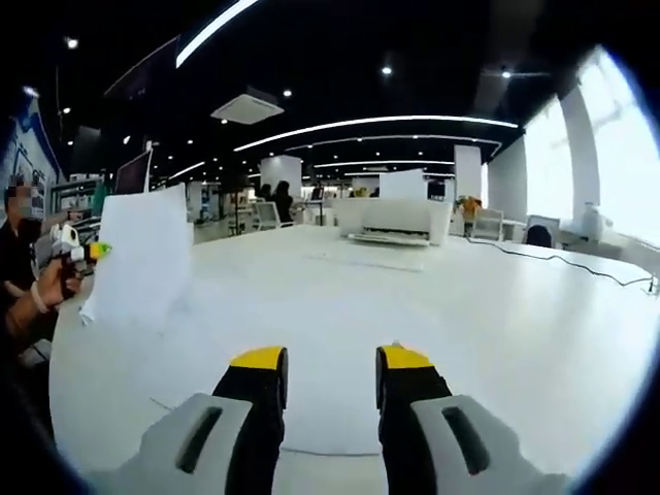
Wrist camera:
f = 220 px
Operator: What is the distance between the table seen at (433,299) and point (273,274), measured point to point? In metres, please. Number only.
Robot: 0.286
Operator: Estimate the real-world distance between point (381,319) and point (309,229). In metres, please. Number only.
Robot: 0.885
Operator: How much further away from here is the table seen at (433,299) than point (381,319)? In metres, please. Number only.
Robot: 0.044
